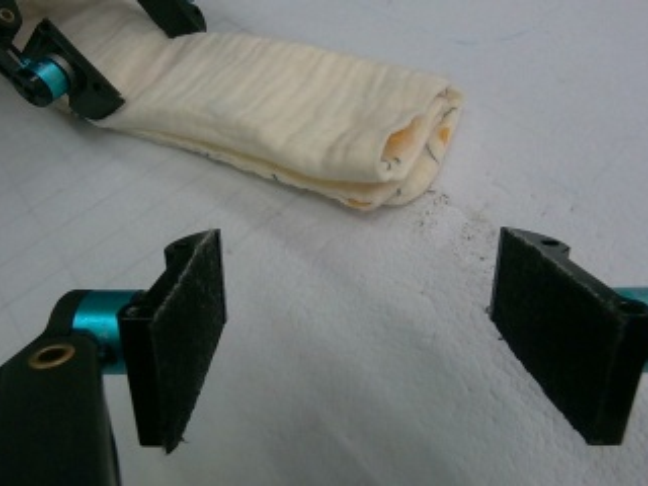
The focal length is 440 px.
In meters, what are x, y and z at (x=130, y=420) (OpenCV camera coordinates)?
(-0.052, 0.048, 0.117)

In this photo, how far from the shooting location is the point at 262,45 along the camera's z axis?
19.9 cm

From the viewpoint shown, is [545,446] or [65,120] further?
[65,120]

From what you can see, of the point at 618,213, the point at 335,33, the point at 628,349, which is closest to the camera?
the point at 628,349

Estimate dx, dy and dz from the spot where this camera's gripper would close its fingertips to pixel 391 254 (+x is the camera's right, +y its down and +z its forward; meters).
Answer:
(0.017, -0.003, 0.040)

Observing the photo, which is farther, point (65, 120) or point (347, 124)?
point (65, 120)

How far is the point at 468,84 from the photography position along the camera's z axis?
0.203 meters

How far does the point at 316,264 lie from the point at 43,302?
0.098 m

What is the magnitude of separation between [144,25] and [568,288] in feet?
0.789

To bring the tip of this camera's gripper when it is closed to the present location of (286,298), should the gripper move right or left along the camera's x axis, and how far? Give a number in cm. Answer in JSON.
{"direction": "left", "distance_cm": 1.8}

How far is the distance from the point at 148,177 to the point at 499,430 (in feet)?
0.521

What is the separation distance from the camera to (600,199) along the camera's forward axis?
0.522 ft

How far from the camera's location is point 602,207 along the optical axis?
15.7cm

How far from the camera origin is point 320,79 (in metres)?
0.180

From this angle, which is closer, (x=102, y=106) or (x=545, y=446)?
(x=545, y=446)

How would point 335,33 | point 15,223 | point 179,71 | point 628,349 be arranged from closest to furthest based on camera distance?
point 628,349 < point 15,223 < point 179,71 < point 335,33

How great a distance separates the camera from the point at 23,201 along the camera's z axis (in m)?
0.183

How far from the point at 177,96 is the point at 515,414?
0.173 metres

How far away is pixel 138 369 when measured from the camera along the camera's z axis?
6.7cm

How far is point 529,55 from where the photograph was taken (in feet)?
0.694

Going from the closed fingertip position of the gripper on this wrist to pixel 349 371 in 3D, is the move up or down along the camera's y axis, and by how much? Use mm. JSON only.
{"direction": "down", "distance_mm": 32}

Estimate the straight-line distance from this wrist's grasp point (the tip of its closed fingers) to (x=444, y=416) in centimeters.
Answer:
5.0

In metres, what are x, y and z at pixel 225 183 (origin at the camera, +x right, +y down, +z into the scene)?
(-0.040, -0.024, 0.179)

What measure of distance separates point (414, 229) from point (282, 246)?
47 millimetres

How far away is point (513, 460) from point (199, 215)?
0.429 ft

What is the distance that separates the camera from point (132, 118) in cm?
19.3

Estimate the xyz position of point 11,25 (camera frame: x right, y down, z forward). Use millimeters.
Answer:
(-126, -88, 173)
